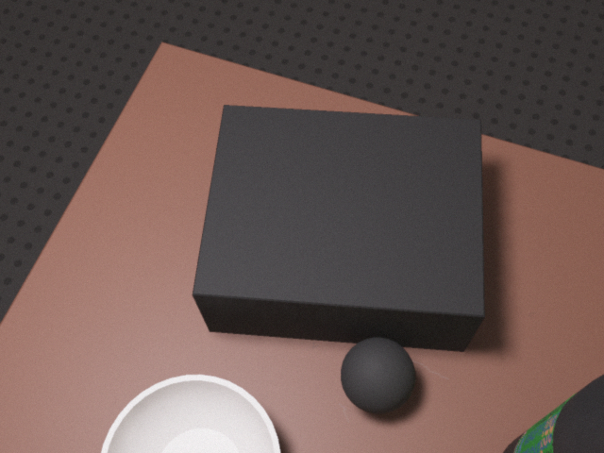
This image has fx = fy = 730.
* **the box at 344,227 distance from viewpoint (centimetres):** 41
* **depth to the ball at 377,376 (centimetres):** 40
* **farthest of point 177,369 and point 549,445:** point 177,369
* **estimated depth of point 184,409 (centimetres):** 42
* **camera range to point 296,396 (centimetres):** 44
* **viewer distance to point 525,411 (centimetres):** 43
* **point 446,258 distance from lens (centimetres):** 40
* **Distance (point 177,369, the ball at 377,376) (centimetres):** 13
